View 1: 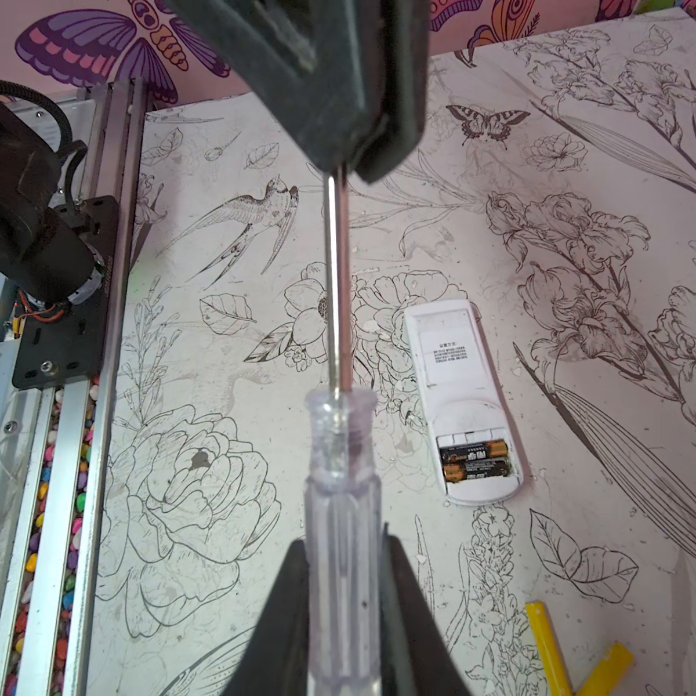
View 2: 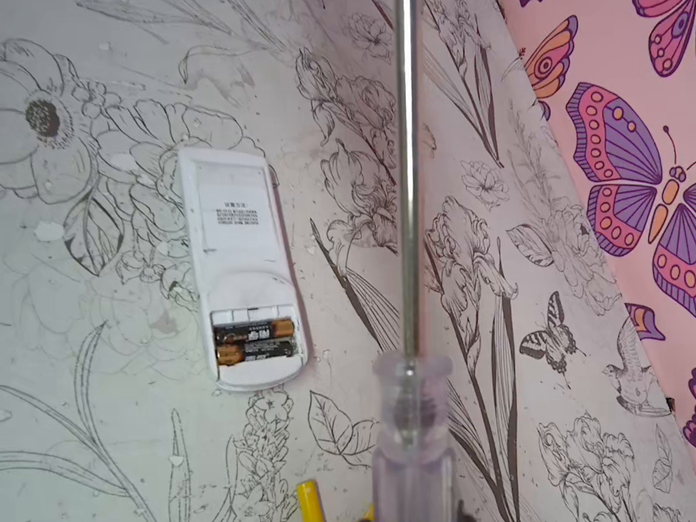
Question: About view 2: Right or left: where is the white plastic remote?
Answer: Left

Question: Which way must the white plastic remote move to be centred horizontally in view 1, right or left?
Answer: Left

